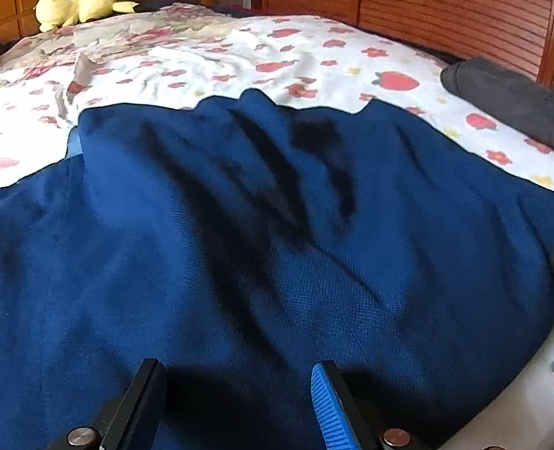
Input: Does this frame include the large navy blue garment?
Output: Yes.
Input: Camera distance of the surface at x=518, y=406 in centimetres? Reply in plain English.
Output: Approximately 12.3 centimetres.
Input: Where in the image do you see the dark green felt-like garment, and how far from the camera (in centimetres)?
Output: I don't see the dark green felt-like garment anywhere in the frame.
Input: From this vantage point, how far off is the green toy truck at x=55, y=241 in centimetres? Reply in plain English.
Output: There isn't a green toy truck in this view.
